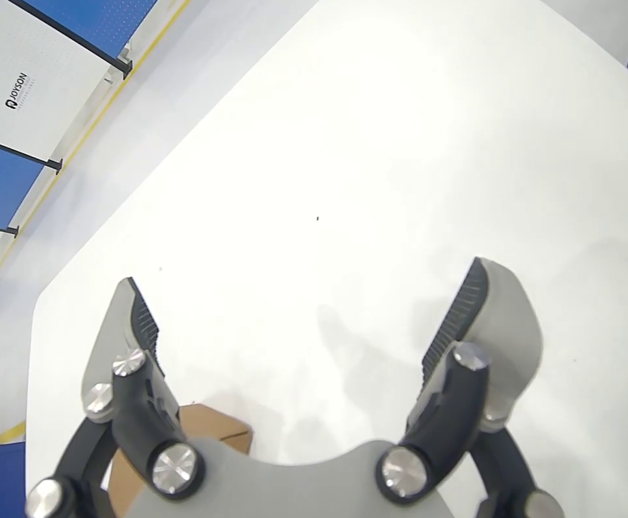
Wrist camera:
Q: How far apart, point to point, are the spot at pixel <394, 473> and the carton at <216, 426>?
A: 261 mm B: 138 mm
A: A
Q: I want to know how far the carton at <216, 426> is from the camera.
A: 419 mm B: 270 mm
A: B
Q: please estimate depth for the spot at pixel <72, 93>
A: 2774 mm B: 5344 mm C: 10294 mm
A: A
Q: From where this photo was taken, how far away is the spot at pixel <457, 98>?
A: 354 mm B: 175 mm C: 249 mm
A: C
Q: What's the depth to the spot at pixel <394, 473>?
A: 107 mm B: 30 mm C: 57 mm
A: C
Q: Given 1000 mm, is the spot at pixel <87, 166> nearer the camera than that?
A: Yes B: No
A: B
